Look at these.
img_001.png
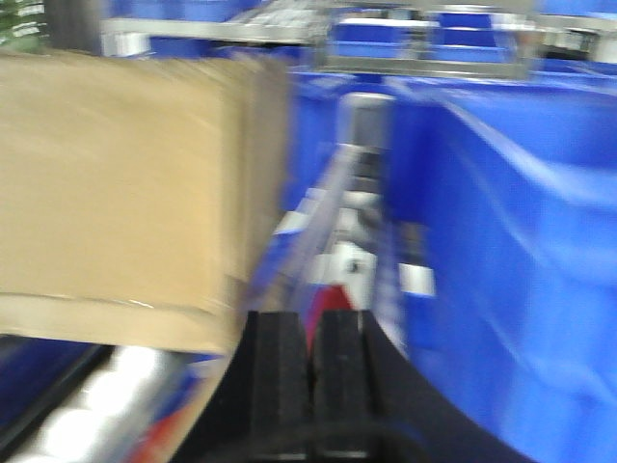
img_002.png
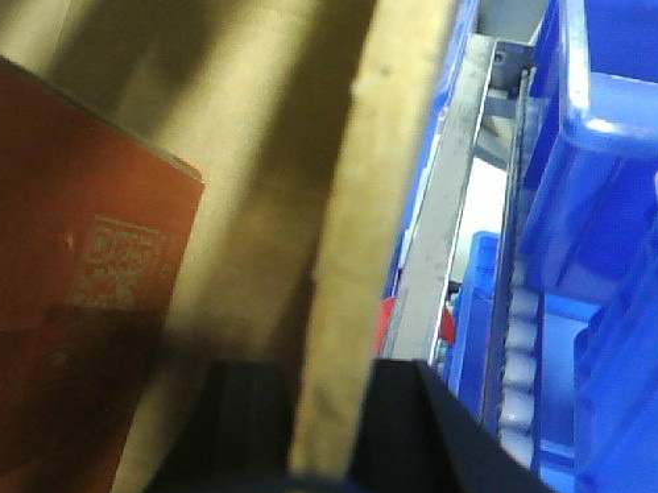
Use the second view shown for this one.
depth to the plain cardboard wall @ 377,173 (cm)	7.9
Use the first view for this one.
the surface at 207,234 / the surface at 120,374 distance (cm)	12.8
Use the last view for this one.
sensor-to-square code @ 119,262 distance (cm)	20.5
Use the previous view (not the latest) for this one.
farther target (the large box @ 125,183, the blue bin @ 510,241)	large box
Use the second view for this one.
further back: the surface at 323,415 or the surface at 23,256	surface at 23,256
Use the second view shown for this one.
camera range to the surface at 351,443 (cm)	8.3
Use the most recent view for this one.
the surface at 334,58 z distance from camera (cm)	26.5
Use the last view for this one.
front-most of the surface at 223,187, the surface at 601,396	surface at 223,187
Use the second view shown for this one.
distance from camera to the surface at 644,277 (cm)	41.1
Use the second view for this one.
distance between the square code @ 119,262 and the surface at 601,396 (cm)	35.3
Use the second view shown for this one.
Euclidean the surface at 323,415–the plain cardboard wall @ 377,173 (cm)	3.0
